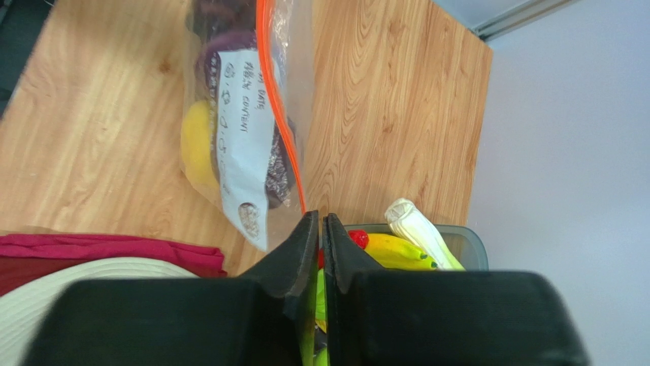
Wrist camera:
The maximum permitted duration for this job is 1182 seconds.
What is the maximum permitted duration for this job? The maximum permitted duration is 1182 seconds.
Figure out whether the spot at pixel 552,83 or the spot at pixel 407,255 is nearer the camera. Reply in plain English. The spot at pixel 407,255, it seems.
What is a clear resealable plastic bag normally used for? Storing food or small items.
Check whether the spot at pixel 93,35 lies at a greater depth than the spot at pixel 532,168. no
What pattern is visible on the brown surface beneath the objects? The surface displays a wood-grain pattern with darker lines and knots.
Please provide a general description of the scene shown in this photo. A dark two-fingered gripper extends over a wooden-patterned surface, close to a clear bag with an orange strip and several items inside. Below the bag are a container holding colourful items that resemble produce, a folded dark red cloth and part of a round, pale object. A plain pale surface fills the right side of the view.
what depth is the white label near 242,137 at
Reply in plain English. That's 21.4 centimeters.
